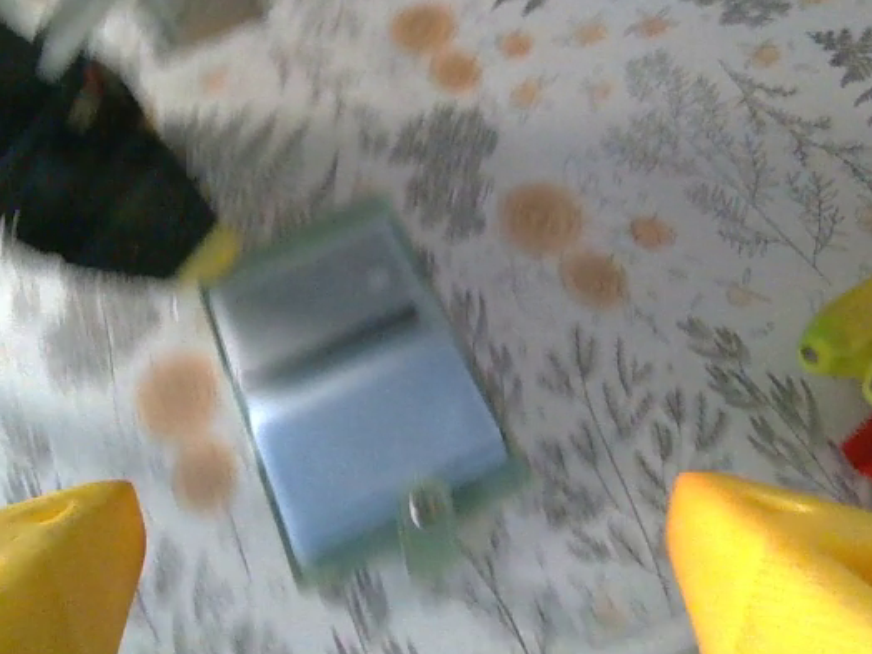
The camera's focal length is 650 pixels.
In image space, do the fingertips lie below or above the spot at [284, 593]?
Above.
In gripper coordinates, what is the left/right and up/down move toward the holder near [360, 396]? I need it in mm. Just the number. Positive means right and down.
-16, 101
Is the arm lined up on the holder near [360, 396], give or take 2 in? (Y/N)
N.
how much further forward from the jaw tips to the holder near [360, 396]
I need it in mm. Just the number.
163
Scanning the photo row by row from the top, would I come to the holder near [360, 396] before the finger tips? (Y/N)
Y.
